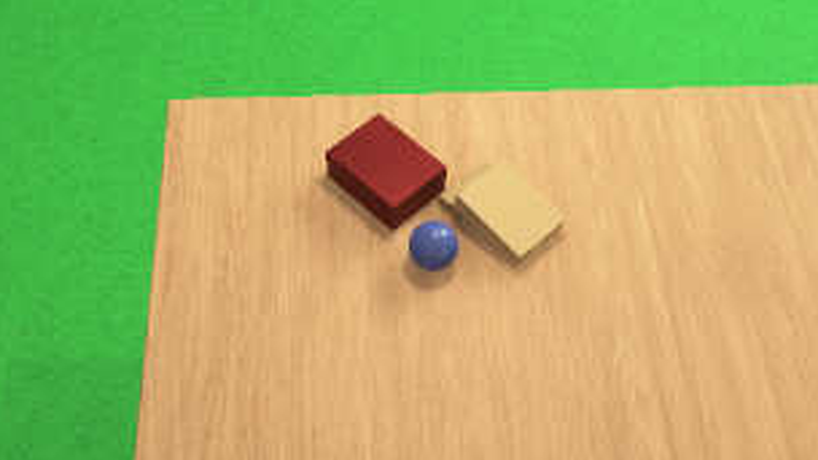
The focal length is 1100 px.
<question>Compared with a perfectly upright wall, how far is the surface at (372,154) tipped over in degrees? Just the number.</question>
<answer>90</answer>
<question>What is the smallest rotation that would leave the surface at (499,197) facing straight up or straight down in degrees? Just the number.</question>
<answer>11</answer>
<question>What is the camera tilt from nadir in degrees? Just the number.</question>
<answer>35</answer>
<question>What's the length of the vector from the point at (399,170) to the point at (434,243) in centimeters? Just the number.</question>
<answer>9.8</answer>
